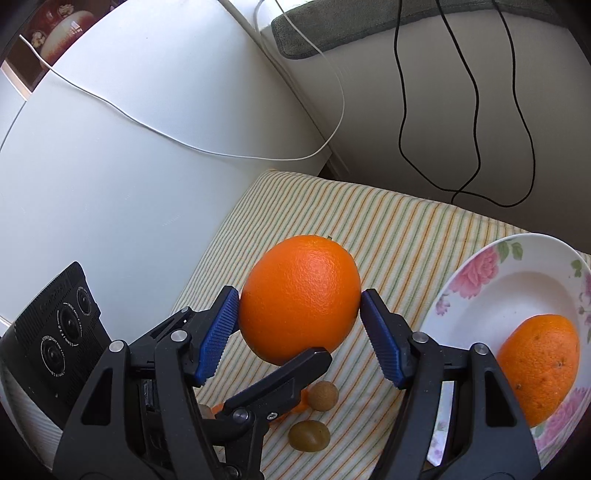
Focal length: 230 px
> So which is further, the spot at x=390, y=96 or the spot at x=154, y=235?
spot at x=154, y=235
> What's the straight distance from the spot at x=483, y=191 over to the spot at x=392, y=201 (cm)? Digits only.
21.4
> Need the farther of the spot at x=392, y=201 and the spot at x=483, y=191 from the camera.
spot at x=483, y=191
> Along the viewing direction, how far away is the spot at x=378, y=92 (cm)? Digits only.
25.2
